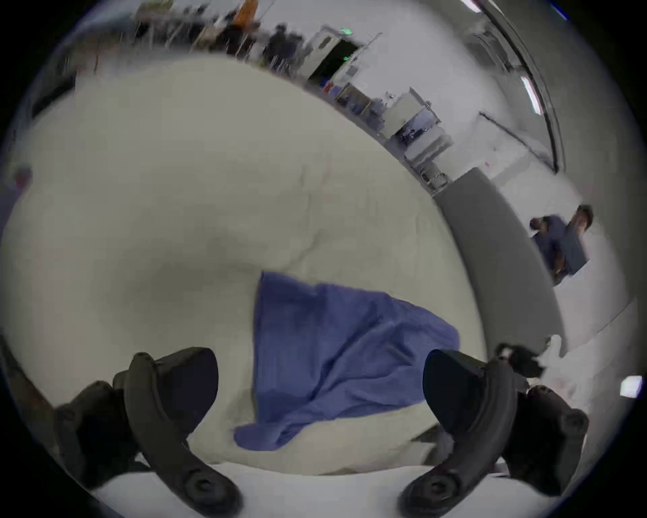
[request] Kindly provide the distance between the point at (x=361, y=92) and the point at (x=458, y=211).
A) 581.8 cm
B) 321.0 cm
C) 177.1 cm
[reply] A) 581.8 cm
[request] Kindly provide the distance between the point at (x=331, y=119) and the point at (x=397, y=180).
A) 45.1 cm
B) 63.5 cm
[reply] A) 45.1 cm
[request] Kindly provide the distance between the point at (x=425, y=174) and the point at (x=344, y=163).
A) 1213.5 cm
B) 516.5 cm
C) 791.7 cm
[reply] C) 791.7 cm
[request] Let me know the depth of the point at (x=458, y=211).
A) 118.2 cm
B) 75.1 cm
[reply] A) 118.2 cm
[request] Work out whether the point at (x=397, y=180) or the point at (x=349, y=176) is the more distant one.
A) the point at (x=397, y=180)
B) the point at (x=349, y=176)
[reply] A) the point at (x=397, y=180)
